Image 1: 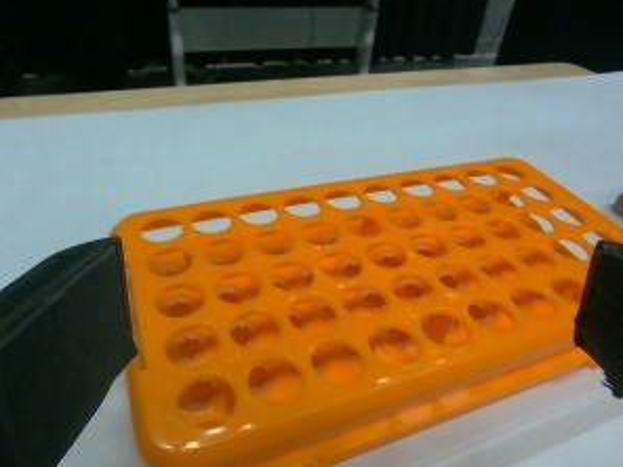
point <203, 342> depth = 16.6 centimeters
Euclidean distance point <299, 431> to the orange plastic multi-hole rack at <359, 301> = 6.4 centimeters
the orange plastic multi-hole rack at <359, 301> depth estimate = 19.1 centimeters
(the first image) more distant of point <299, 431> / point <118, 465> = Point <118, 465>
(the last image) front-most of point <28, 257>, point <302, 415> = Point <302, 415>
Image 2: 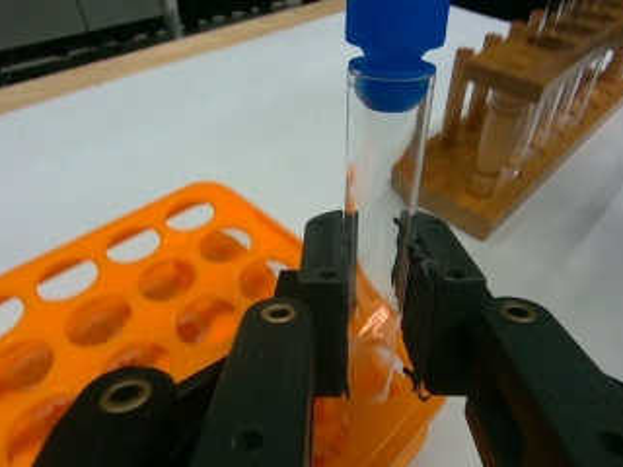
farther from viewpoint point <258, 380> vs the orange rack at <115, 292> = The orange rack at <115, 292>
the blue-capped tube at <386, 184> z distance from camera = 6.5 centimeters
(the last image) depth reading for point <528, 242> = 21.7 centimeters
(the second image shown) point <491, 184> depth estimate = 21.2 centimeters
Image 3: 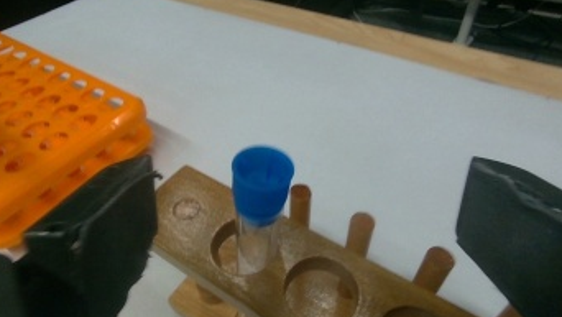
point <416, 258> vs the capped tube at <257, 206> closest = The capped tube at <257, 206>
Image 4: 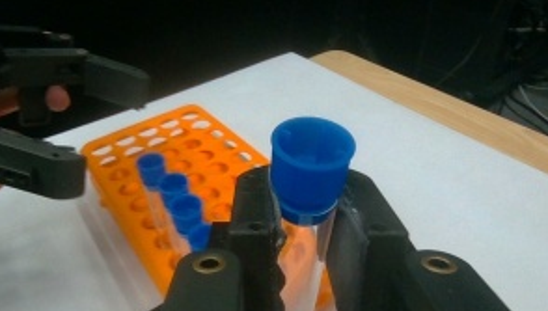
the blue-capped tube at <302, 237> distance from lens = 8.3 centimeters
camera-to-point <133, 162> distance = 34.8 centimeters
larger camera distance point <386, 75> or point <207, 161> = Point <386, 75>
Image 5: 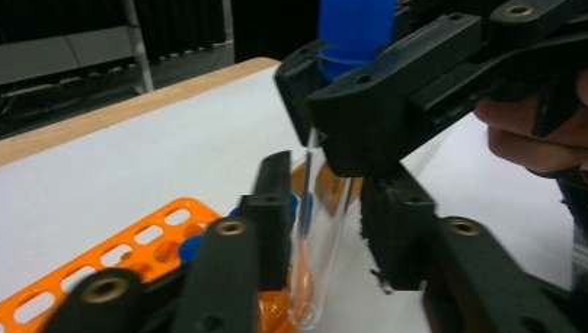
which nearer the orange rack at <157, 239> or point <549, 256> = The orange rack at <157, 239>
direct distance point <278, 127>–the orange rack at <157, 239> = 25.2 centimeters
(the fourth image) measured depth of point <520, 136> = 46.6 centimeters
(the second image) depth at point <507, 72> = 16.6 centimeters
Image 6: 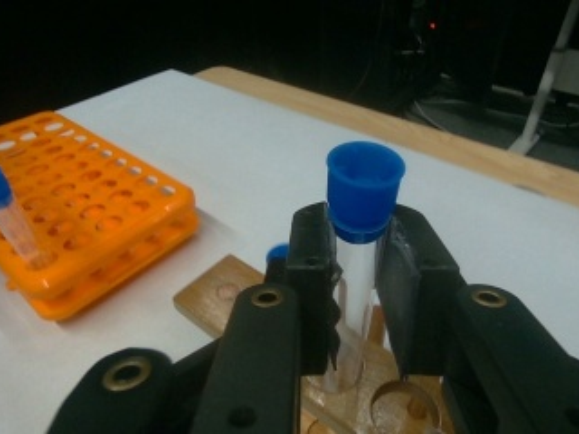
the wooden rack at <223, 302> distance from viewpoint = 17.1 centimeters
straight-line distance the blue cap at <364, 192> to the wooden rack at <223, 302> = 11.5 centimeters
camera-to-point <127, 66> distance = 126.7 centimeters
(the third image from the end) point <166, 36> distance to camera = 115.7 centimeters
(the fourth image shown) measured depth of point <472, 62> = 145.8 centimeters
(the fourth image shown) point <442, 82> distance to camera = 151.6 centimeters
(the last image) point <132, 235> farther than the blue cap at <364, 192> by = 19.7 centimeters
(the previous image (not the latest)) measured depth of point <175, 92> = 54.2 centimeters
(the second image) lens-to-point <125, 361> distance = 11.8 centimeters
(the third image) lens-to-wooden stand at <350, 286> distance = 11.3 centimeters
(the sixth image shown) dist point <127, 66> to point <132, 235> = 118.1 centimeters
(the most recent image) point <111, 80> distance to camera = 123.5 centimeters
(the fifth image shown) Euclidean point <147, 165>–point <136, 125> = 9.4 centimeters
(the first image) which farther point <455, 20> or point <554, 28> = Point <455, 20>
